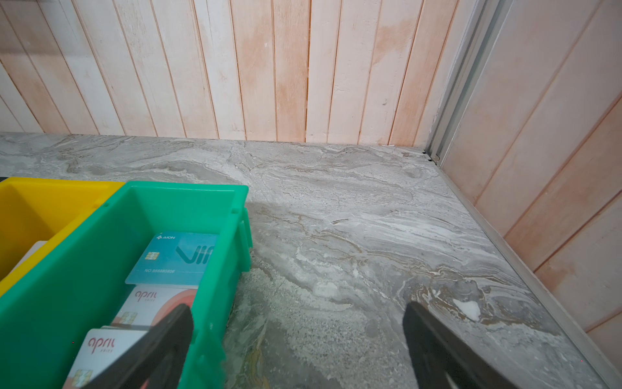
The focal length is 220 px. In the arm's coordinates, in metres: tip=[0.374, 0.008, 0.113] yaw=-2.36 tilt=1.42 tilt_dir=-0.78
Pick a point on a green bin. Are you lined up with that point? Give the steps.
Green bin: pixel (70, 295)
Spot straight below the gripper: below the image
Offset right in the image ~ -0.155 m
Offset up in the image ~ 0.035 m
Image right, in the arm's axes = (cos(yaw), sin(yaw)) = (cos(-2.36), sin(-2.36)) = (-0.710, -0.704)
Image up, in the arm's axes = (-sin(yaw), cos(yaw)) = (0.704, -0.710)
Move = offset right * image right + offset up * image up = -0.155 * (-0.710, -0.704) + 0.035 * (0.704, -0.710) = (0.135, 0.084) m
Goal = tip + move = (0.374, 0.008) + (0.135, 0.084) = (0.509, 0.092) m
Length of the move = sqrt(0.135**2 + 0.084**2) = 0.159 m
Lined up (within 0.02 m)? 0.159 >= 0.02, so no
